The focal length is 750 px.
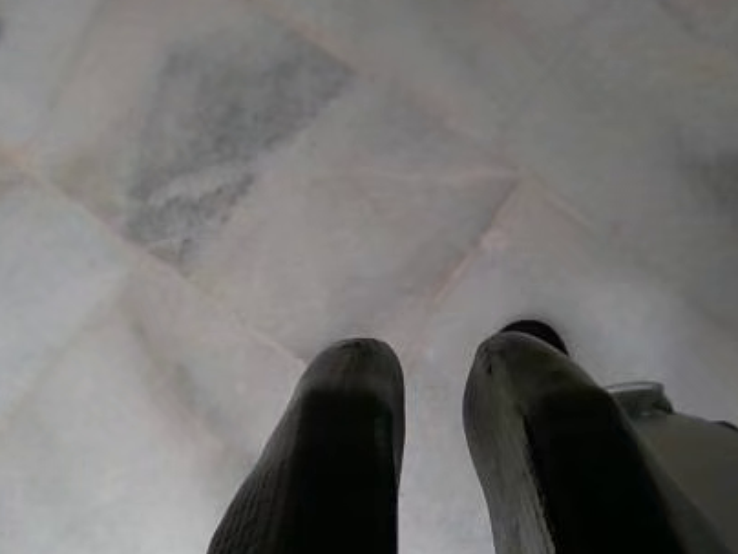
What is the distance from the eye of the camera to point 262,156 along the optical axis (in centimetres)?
70.5

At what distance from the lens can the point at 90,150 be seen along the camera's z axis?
0.743m

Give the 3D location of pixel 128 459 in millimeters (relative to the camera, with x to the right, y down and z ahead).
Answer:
(-232, 177, 714)

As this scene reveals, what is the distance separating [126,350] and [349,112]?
311mm

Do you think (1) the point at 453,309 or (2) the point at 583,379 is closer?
(2) the point at 583,379

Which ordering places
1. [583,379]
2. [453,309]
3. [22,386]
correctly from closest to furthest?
[583,379] → [453,309] → [22,386]

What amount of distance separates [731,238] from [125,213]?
1.819ft

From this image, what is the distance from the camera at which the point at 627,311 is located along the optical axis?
0.633m

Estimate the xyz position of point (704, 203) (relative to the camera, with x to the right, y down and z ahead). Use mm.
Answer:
(284, -62, 630)

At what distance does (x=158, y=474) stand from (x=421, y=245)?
332 millimetres

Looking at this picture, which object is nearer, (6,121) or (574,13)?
(574,13)

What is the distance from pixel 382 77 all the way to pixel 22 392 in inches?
18.42

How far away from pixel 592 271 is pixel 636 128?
129 millimetres

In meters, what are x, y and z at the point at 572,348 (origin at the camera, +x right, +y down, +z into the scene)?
(0.176, 0.062, 0.640)

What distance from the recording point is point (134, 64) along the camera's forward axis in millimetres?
741

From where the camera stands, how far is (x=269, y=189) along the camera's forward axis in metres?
0.701

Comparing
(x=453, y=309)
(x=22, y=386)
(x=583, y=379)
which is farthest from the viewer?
(x=22, y=386)

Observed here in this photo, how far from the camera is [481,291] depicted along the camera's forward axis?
0.655 m

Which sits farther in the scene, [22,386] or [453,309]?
[22,386]

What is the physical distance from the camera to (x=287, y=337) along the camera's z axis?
2.258 feet

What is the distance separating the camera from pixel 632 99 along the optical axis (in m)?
0.646

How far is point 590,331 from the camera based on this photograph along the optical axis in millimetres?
636

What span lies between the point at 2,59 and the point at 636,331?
0.678 metres
